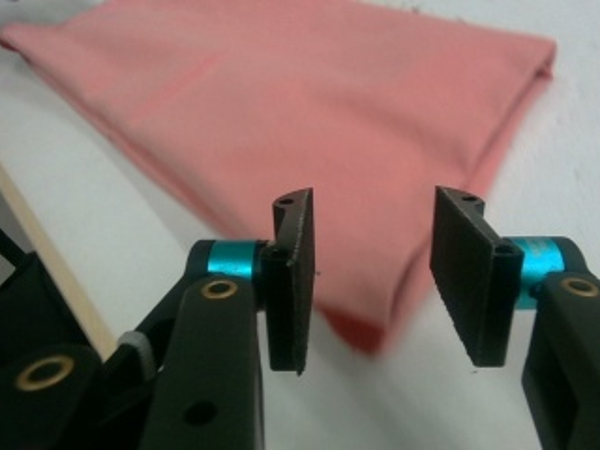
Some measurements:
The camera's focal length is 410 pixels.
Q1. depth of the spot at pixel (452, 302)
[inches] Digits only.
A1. 3.7

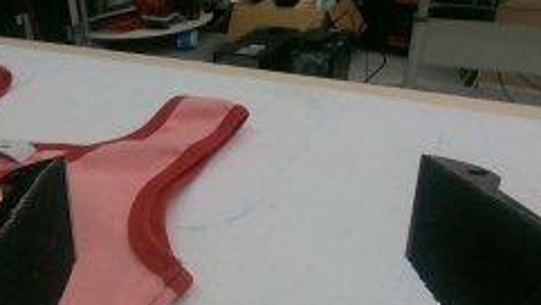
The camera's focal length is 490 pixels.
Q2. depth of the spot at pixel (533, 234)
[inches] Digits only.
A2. 3.2

